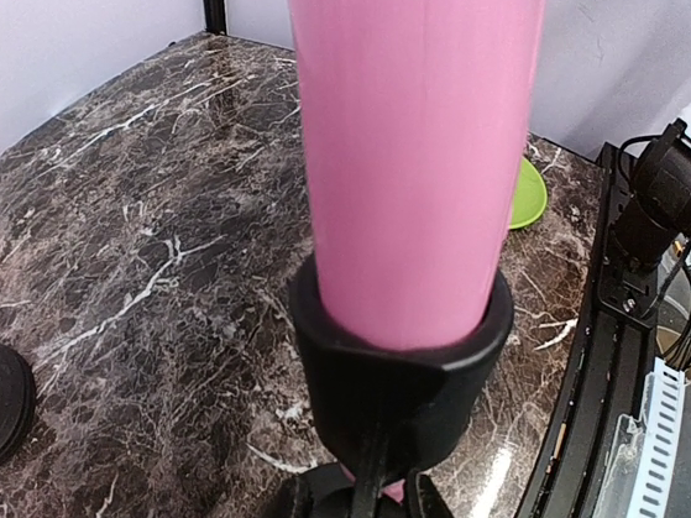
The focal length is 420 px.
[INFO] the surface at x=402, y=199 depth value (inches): 2.0
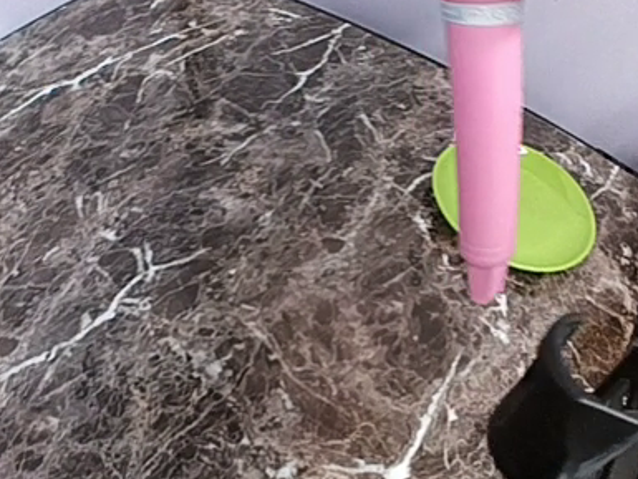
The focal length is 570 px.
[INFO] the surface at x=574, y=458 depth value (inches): 5.2
